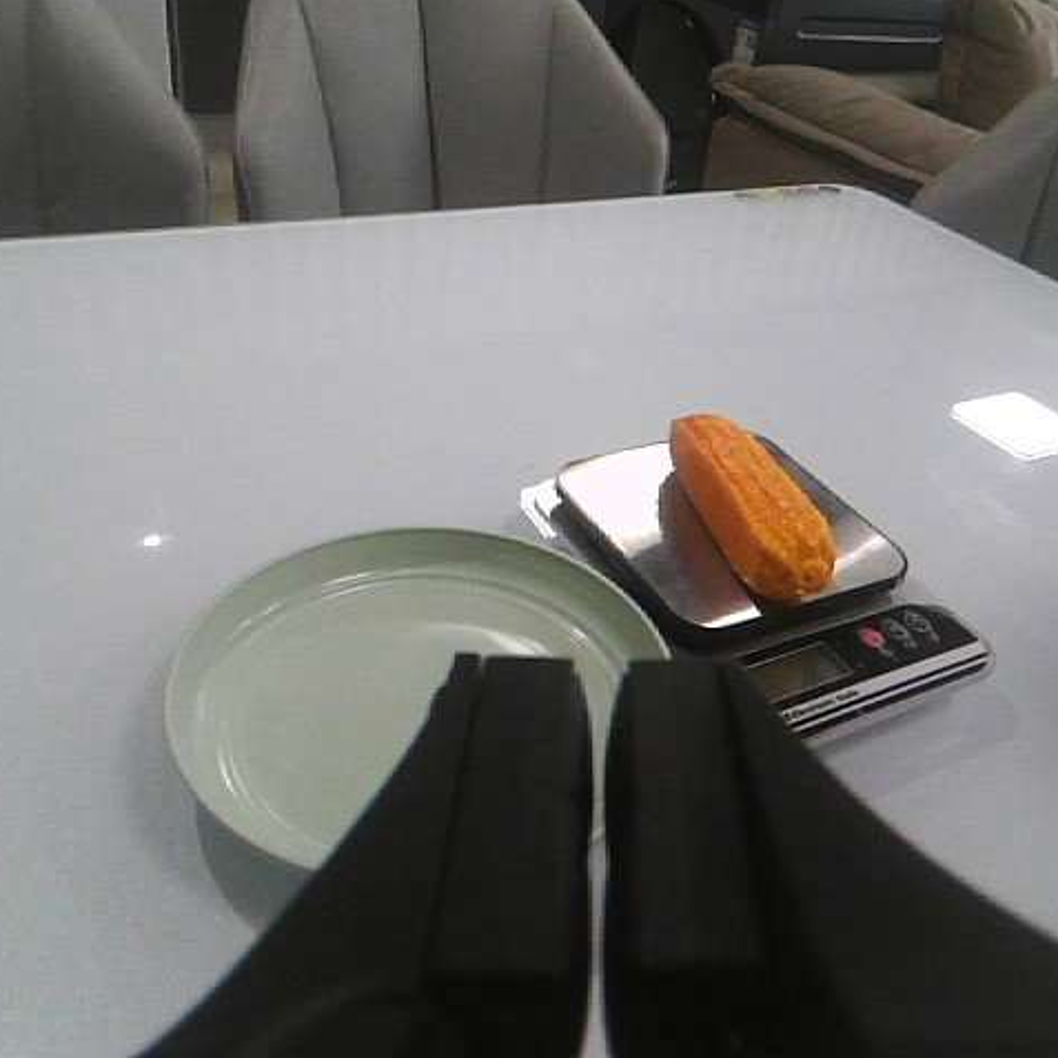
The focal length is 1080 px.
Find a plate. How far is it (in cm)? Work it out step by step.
Pixel: (253, 604)
Edge pixels: (183, 779), (612, 586)
Size in the image = √((612 − 183)² + (779 − 586)²) = 470 px
Actual size ≈ 19.4 cm
Depth = focal length × actual size ÷ size in the image = 1080 × 19.4 ÷ 470 = 44.6 cm
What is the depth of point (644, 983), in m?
0.077
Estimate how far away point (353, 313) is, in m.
0.765
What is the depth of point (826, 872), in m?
0.076
